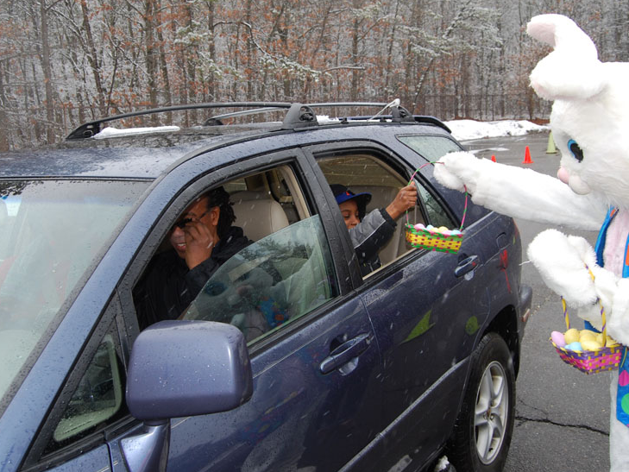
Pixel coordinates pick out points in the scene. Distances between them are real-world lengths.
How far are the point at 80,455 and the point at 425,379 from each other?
1.41 metres

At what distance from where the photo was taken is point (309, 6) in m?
21.5

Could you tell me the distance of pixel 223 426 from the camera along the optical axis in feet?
4.69

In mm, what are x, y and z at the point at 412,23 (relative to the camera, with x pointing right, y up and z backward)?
(5132, 11083, -29186)

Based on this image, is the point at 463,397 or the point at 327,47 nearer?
the point at 463,397

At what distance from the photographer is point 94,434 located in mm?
1242

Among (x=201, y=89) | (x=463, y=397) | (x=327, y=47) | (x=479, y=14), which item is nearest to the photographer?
(x=463, y=397)

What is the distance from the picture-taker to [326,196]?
2089mm

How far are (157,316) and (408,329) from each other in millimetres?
925

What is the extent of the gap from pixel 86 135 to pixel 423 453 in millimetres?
2159

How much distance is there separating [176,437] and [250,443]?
22 centimetres

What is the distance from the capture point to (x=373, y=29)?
26.8 m

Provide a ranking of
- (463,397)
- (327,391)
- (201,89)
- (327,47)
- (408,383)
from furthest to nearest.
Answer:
(327,47) → (201,89) → (463,397) → (408,383) → (327,391)

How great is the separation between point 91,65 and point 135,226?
1598cm

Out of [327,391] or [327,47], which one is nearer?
[327,391]

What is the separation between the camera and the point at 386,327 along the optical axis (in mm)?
2053

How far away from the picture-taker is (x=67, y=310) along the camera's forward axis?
50.4 inches

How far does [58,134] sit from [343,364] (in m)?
12.7

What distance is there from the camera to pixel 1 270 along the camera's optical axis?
167 centimetres

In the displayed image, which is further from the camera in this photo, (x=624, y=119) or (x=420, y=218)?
(x=420, y=218)

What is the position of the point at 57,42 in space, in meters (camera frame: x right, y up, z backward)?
(-8.52, 6.41, -18.42)

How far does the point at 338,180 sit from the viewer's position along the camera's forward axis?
3052mm

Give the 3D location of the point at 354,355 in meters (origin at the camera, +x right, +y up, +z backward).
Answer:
(0.13, -0.39, -1.86)
